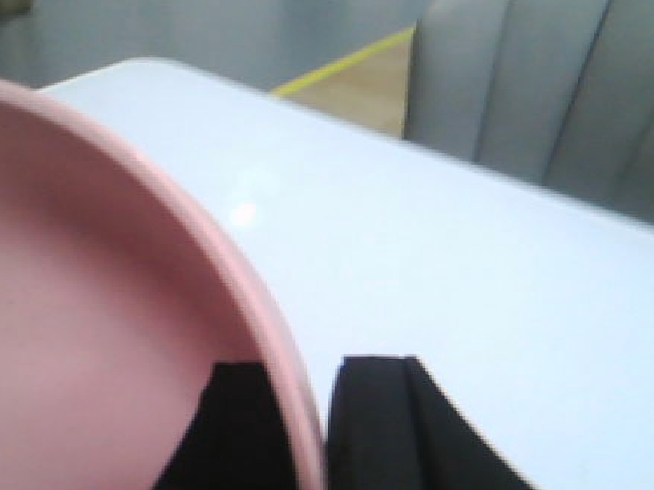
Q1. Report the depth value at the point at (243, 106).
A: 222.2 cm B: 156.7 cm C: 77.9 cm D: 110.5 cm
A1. C

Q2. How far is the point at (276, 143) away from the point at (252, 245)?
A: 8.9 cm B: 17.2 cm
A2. B

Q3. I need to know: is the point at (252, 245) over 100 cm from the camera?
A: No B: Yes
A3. A

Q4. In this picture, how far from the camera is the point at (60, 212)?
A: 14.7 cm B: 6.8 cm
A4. A

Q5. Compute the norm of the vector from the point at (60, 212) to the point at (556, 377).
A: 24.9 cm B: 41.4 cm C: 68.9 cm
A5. B

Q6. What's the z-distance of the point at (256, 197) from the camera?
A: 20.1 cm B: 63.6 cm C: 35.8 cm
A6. B

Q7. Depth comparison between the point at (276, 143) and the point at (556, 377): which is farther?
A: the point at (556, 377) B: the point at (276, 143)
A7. B

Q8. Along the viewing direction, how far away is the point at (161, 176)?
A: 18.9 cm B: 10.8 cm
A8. B

